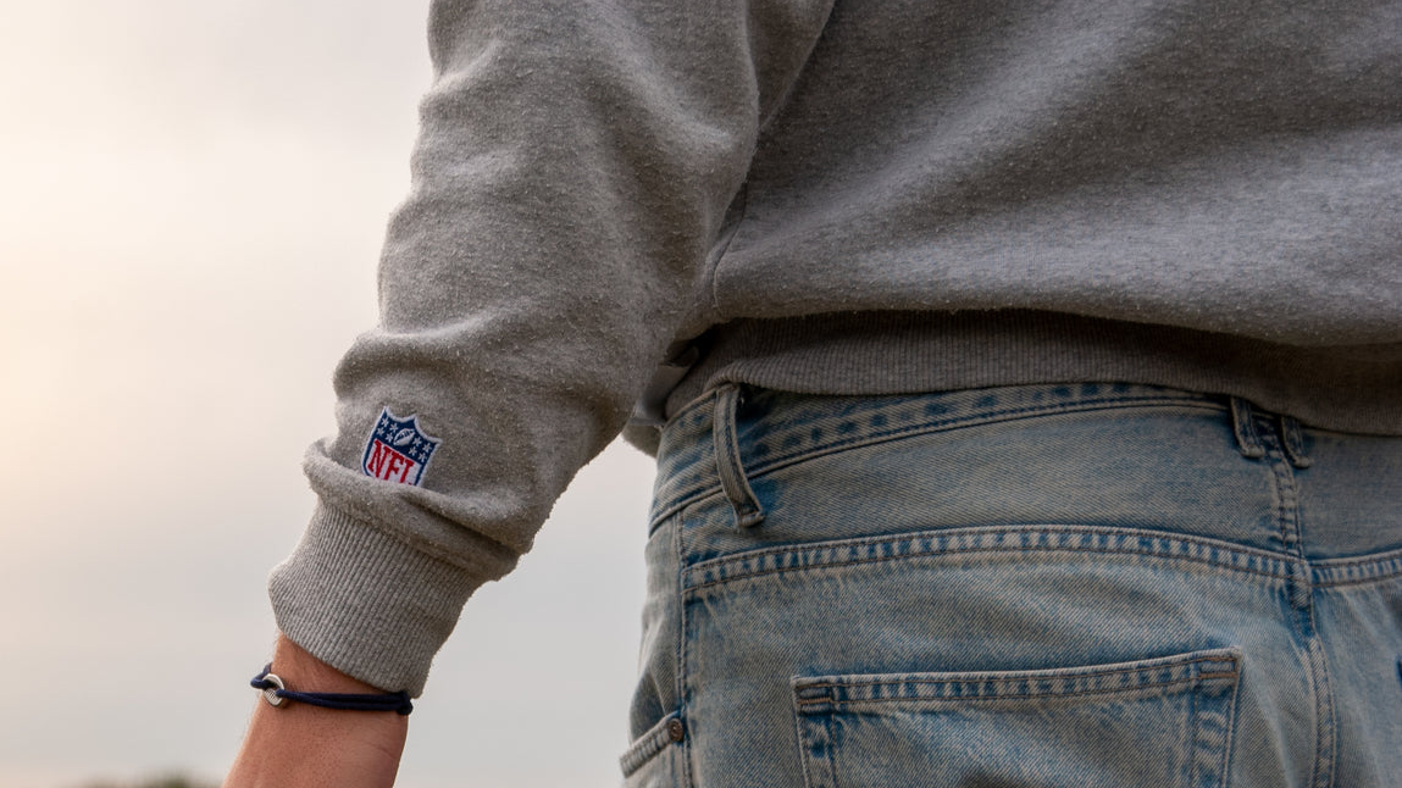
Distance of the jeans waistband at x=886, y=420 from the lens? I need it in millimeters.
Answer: That's 872 mm.
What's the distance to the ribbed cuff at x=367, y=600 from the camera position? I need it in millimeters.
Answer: Roughly 864 mm from the viewpoint.
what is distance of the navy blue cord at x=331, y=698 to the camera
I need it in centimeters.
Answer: That's 86.4 cm.
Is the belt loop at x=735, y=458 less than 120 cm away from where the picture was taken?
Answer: yes
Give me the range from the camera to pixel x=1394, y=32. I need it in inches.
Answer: It's roughly 34.4 in from the lens.
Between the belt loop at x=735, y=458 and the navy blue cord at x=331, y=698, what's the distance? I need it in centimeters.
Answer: About 18.2 cm.
